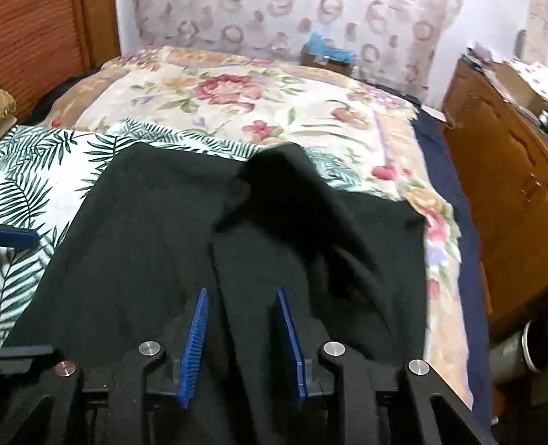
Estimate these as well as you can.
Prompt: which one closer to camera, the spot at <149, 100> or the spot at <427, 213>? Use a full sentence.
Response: Looking at the spot at <149, 100> and the spot at <427, 213>, what sits nearer the lens is the spot at <427, 213>.

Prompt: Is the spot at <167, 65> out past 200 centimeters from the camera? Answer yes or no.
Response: no

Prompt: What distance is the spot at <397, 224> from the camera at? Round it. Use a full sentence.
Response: The spot at <397, 224> appears at a camera distance of 22 centimeters.

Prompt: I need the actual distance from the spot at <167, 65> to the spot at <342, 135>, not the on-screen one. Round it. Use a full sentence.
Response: The distance of the spot at <167, 65> from the spot at <342, 135> is about 78 centimeters.

